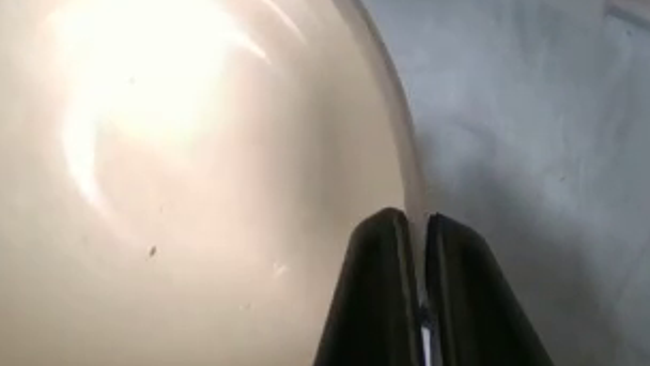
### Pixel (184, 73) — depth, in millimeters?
188 mm

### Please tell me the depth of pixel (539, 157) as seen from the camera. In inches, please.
27.6 in

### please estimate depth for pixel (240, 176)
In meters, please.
0.188 m

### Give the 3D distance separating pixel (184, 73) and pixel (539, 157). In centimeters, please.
57.1 cm

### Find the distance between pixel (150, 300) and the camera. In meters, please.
0.194 m

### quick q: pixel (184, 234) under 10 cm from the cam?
nope

